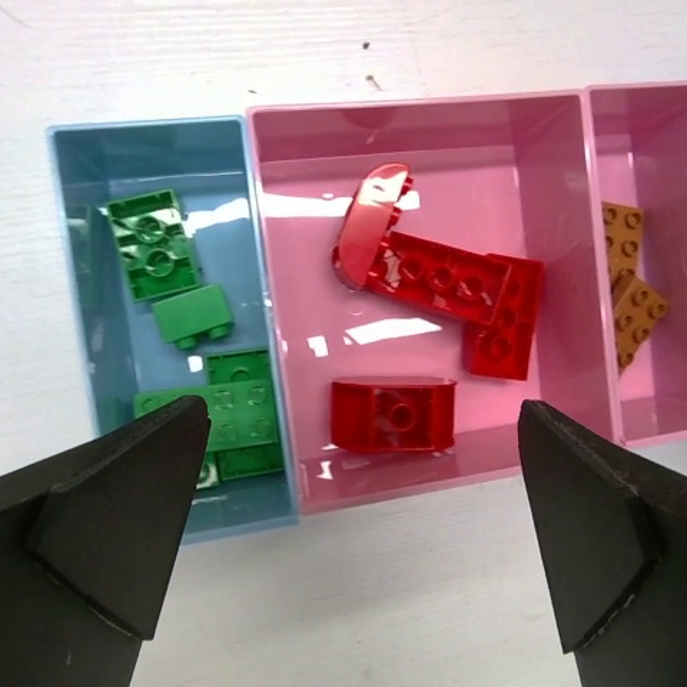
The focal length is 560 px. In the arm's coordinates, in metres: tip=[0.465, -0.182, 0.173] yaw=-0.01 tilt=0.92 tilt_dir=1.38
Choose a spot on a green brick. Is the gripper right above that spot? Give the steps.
Green brick: pixel (198, 314)
Where the gripper would land: (308, 386)
Gap right in the image ≈ -0.053 m
Gap up in the image ≈ 0.034 m
Image right, in the arm's axes = (cos(yaw), sin(yaw)) = (cos(-0.01), sin(-0.01)) = (1.000, -0.010)
Image up, in the arm's axes = (-sin(yaw), cos(yaw)) = (0.010, 1.000)
Move = gap right · image right + gap up · image up = -0.053 · (1.000, -0.010) + 0.034 · (0.010, 1.000) = (-0.053, 0.035) m
Target = tip + move = (0.465, -0.182) + (-0.053, 0.035) = (0.412, -0.147) m
Length of the move = √((-0.053)² + 0.035²) = 0.064 m
Lined up (within 0.02 m)? 0.064 ≥ 0.02, so no
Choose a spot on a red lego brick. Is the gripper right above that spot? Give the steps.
Red lego brick: pixel (379, 414)
Where the gripper would land: (308, 386)
Gap right in the image ≈ 0.030 m
Gap up in the image ≈ -0.012 m
Image right, in the arm's axes = (cos(yaw), sin(yaw)) = (cos(-0.01), sin(-0.01)) = (1.000, -0.010)
Image up, in the arm's axes = (-sin(yaw), cos(yaw)) = (0.010, 1.000)
Move = gap right · image right + gap up · image up = 0.030 · (1.000, -0.010) + (-0.012) · (0.010, 1.000) = (0.030, -0.012) m
Target = tip + move = (0.465, -0.182) + (0.030, -0.012) = (0.495, -0.194) m
Length of the move = √(0.030² + (-0.012)²) = 0.032 m
Lined up (within 0.02 m)? 0.032 ≥ 0.02, so no
